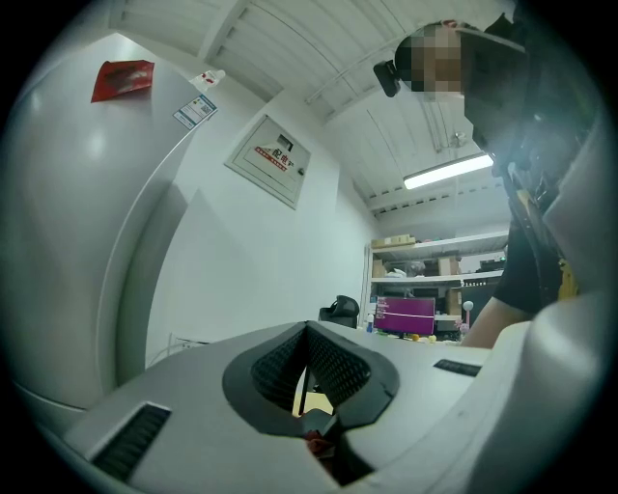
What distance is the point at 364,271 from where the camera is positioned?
1981 millimetres

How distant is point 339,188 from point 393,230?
4.893ft

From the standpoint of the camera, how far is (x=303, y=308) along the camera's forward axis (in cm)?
85.4

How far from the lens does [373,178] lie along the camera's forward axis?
2057 millimetres

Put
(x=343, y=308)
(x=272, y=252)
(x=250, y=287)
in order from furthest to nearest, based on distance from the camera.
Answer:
(x=343, y=308)
(x=272, y=252)
(x=250, y=287)

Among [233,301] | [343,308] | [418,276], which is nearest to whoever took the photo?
[233,301]

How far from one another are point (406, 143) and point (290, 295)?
6.949ft

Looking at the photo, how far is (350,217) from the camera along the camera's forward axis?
1875 mm

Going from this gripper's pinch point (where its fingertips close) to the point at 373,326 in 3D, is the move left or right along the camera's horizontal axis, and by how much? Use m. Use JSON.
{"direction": "right", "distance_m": 0.703}

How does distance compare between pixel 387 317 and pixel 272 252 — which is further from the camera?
pixel 387 317

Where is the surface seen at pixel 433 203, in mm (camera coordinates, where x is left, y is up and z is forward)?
(-2245, 790, 2091)

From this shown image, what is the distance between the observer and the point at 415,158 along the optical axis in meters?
1.520

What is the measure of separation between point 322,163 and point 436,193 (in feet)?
6.498

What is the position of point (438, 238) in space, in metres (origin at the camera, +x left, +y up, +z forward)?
(-1.697, 0.106, 1.520)

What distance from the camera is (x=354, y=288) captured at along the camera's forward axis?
69.38 inches

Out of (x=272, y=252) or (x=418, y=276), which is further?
(x=418, y=276)

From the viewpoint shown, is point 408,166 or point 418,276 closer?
point 418,276

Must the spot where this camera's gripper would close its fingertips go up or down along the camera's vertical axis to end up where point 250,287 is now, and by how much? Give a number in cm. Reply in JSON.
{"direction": "down", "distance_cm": 13.5}

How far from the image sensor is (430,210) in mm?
2106

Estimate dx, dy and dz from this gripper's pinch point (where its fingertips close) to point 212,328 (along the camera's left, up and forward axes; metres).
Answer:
(0.401, -0.285, 0.384)

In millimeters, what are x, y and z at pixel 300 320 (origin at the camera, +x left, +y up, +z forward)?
(44, -448, 825)

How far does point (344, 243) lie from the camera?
1.682 m

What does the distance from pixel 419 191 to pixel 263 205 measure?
7.983ft

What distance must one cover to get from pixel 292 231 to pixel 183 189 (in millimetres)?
659

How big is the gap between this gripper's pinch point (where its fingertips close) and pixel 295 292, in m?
0.752

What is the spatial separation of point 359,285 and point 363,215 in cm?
110.7

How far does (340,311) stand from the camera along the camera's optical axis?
105.8 cm
